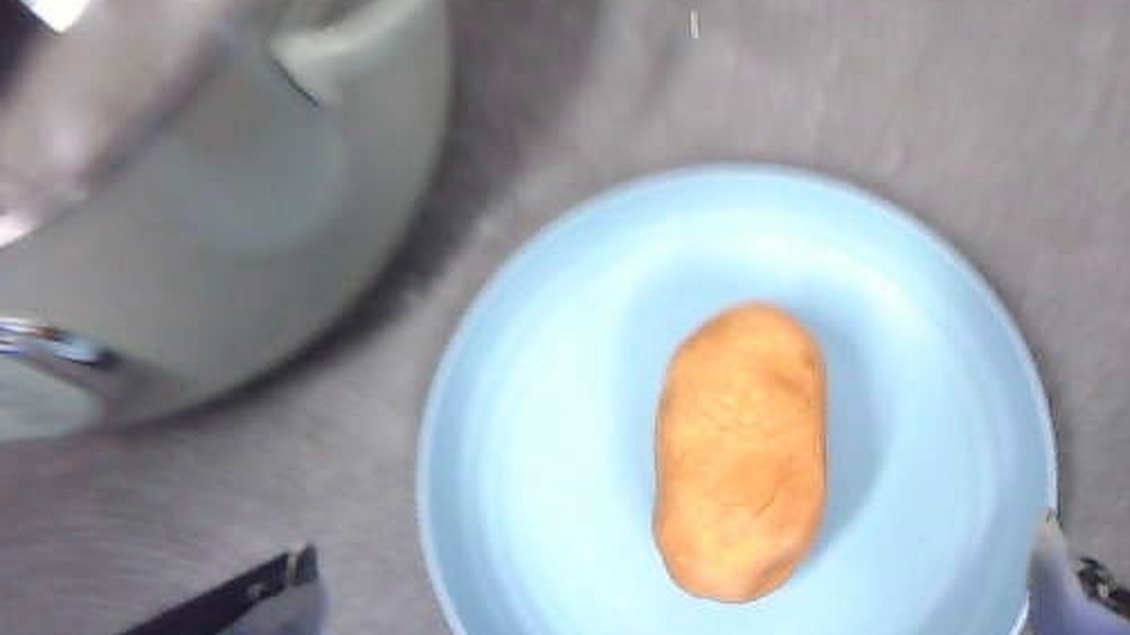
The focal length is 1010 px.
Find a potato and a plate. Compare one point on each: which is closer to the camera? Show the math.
Potato: pixel (739, 446), depth: about 28.5 cm
Plate: pixel (532, 514), depth: about 33.9 cm
Compare the depths: 28.5 < 33.9
Closer: potato
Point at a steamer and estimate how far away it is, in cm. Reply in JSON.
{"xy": [287, 179], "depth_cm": 28.4}
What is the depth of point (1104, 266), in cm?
35.0
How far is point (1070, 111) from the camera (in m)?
0.37
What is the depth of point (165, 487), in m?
0.36
